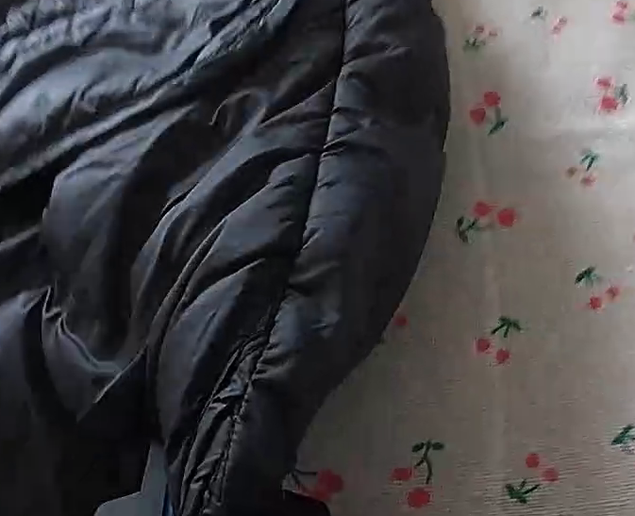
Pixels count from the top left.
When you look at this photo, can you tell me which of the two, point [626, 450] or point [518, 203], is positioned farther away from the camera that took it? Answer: Point [518, 203]
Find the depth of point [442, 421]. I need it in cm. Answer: About 14.2 centimeters
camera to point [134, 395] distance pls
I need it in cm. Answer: About 13.2 centimeters
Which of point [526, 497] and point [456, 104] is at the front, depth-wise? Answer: Point [526, 497]
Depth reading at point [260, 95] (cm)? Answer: About 16.1 centimeters
